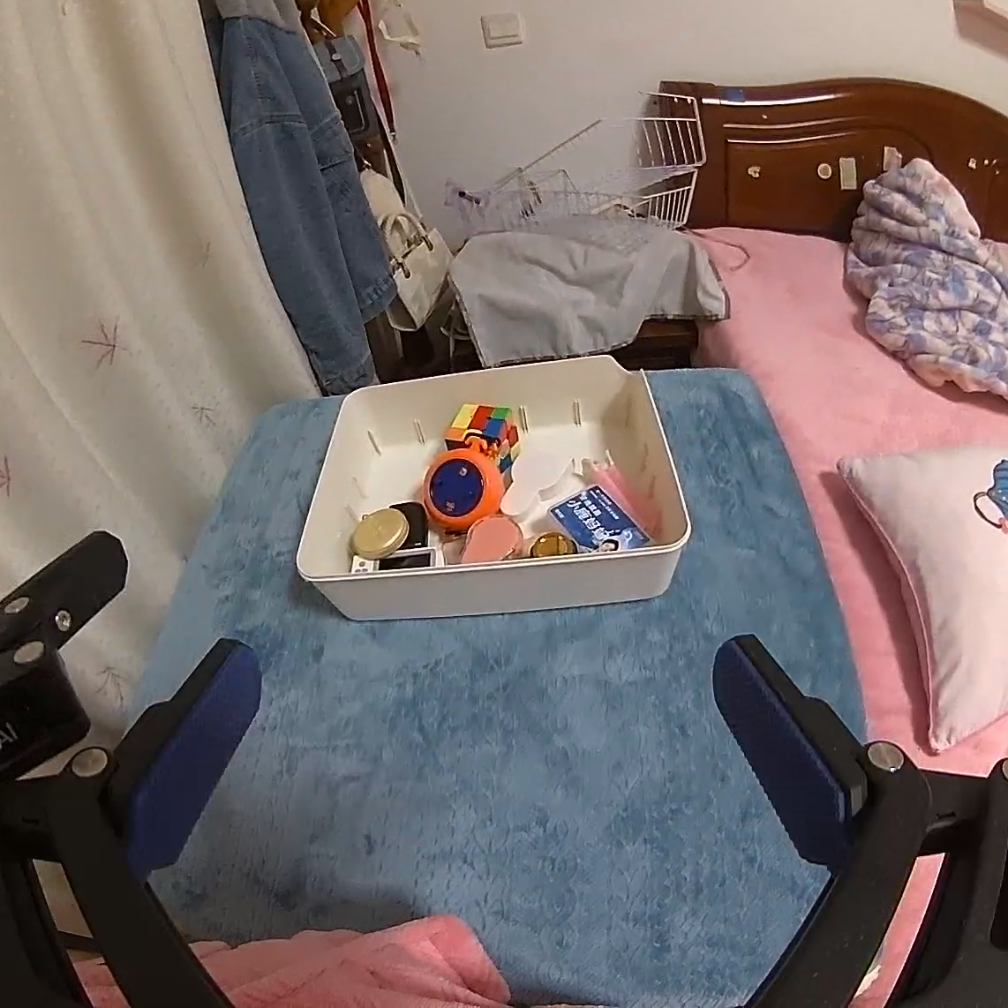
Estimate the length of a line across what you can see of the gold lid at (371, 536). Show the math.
True size ≈ 5.7 cm
Opposite edges: (351, 544), (409, 524)
Size in the image = √((409 − 351)² + (544 − 524)²) = 61 px
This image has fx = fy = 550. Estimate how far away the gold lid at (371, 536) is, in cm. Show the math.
Distance = focal length × true size / size in the image = 550 × 5.7 / 61 = 51.4 cm
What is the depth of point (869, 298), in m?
0.846
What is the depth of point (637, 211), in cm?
115.6
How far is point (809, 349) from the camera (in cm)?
80.6
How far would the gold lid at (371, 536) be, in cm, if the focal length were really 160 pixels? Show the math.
Distance = focal length × true size / size in the image = 160 × 5.7 / 61 = 15.0 cm
